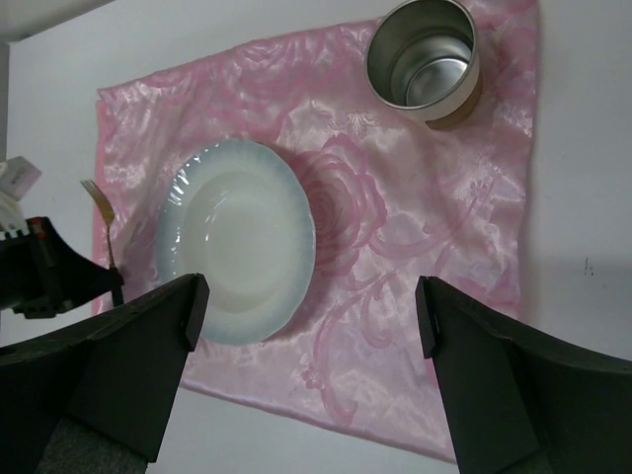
### distance gripper fingertips→the plate seen at 235,222?
The fingertips are 11.5 inches from the plate seen at 235,222.

### distance gripper fingertips→the cup seen at 422,63?
The fingertips are 9.7 inches from the cup seen at 422,63.

